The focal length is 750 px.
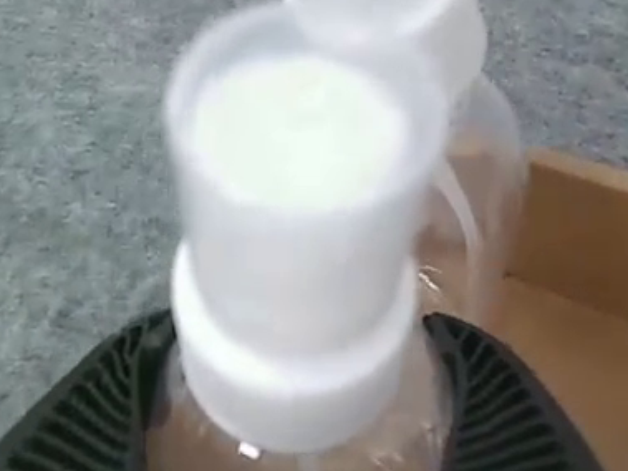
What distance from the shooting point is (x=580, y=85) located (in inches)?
9.43

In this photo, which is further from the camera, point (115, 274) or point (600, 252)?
point (115, 274)

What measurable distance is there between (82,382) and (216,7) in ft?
0.620

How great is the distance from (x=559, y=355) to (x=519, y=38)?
0.114m

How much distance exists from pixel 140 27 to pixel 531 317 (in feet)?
0.541

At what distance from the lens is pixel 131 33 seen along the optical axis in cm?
25.9

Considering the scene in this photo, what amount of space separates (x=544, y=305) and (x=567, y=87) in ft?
0.268

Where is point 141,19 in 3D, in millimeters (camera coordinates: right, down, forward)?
(-62, -77, 263)

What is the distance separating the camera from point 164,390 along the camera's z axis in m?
0.112

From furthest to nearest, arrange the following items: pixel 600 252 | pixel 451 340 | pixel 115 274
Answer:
pixel 115 274 > pixel 600 252 > pixel 451 340

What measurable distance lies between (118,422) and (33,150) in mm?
158

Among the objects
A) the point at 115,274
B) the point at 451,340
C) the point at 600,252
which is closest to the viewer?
the point at 451,340

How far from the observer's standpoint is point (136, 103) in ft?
0.800

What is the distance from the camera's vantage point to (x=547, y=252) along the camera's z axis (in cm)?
18.5

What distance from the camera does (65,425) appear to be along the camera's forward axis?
0.097 m

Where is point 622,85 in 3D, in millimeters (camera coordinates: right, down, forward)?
(99, -48, 239)

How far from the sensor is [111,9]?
0.265m

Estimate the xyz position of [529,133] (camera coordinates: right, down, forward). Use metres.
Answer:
(0.067, -0.032, 0.231)

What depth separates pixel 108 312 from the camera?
0.682ft

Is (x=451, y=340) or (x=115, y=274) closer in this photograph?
(x=451, y=340)

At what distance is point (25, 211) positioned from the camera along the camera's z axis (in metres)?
0.225

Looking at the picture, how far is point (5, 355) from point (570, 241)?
148 millimetres
